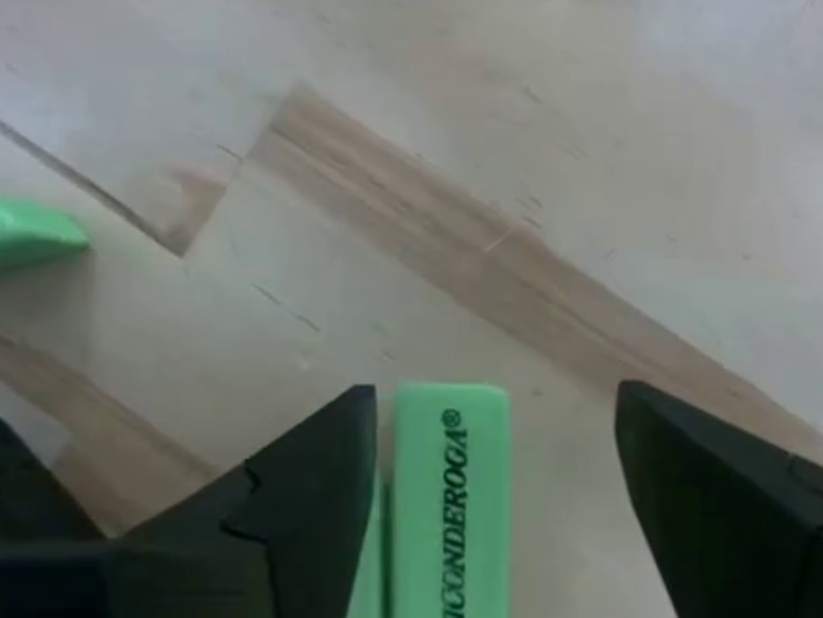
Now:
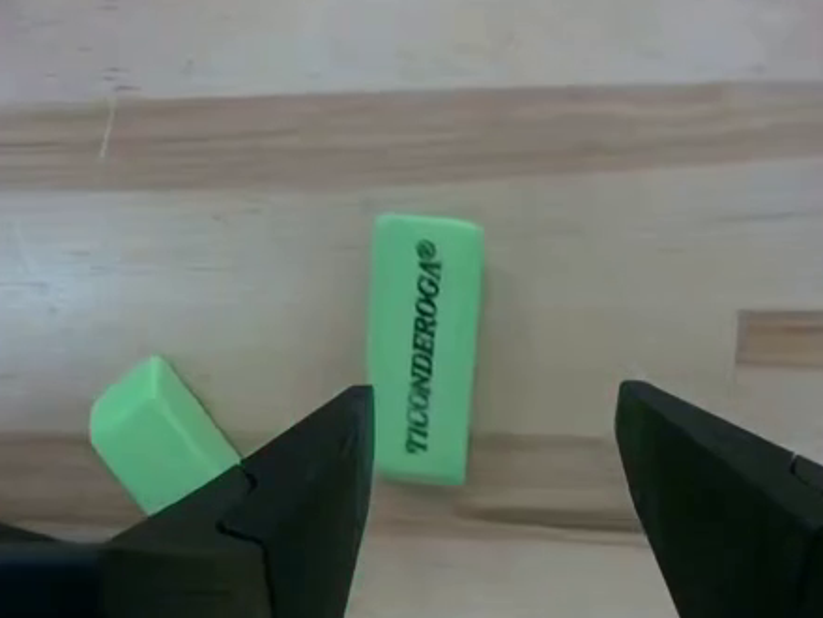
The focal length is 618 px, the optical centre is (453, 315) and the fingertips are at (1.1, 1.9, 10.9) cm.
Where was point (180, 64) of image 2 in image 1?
[604, 247]
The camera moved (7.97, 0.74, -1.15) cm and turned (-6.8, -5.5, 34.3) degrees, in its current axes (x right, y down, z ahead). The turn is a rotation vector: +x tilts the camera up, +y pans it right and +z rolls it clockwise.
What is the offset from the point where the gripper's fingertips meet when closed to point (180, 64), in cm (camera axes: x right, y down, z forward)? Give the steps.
Same point in image 1: (604, 247)
Lens distortion: small
Corrected for the turn = (604, 247) rotated by (6.8, 5.5, -34.3) degrees = (579, 77)
Shift in x = 579 − 180 = 399 px
Pixels from centre = 579 − 453 = 126 px
Depth = (focal length × move right − pixels from centre × move ahead) ÷ shift = (618 × 7.97 − 126 × (-1.15)) ÷ 399 = (4925.46 − (-144.9)) ÷ 399 = 5070.36 ÷ 399 = 12.7 cm
Right of the camera = (x − centre x) × depth ÷ focal length = (180 − 453) × 12.7 ÷ 618 = -5.6 cm
Down from the camera = (y − centre y) × depth ÷ focal length = (64 − 315) × 12.7 ÷ 618 = -5.2 cm
From the fingertips = (right, down, depth) − fingertips = (-5.6, -5.2, 12.7) − (1.1, 1.9, 10.9) = (-6.7, -7.1, 1.8) cm
Between the fingers? no
